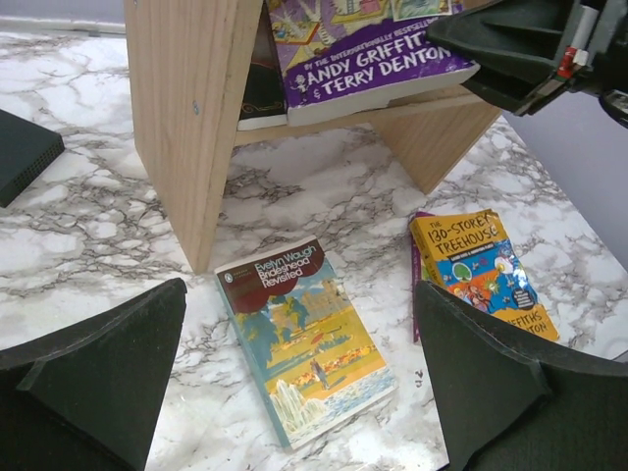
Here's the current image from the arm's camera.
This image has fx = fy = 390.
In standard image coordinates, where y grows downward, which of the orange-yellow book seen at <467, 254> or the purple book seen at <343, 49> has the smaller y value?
the purple book
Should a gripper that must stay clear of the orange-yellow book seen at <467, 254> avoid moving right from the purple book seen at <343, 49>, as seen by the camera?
yes
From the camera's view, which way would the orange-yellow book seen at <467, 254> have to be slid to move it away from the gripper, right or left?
right
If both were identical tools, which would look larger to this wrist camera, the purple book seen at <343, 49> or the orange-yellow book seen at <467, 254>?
the purple book
